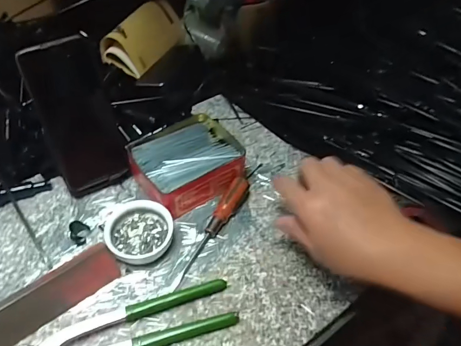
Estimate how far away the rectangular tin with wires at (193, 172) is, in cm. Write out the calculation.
Endpoints: (139, 187), (234, 136)
True span ≈ 13.7 cm
Span in the image = √((234 − 139)² + (187 − 136)²) = 108 px
Focal length ≈ 360 px
Distance = focal length × true span ÷ span in the image = 360 × 13.7 ÷ 108 = 45.7 cm
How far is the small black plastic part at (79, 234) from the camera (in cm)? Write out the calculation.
Endpoints: (79, 220), (79, 245)
True span ≈ 2.8 cm
Span in the image = 245 − 220 = 25 px
Distance = focal length × true span ÷ span in the image = 360 × 2.8 ÷ 25 = 40.3 cm
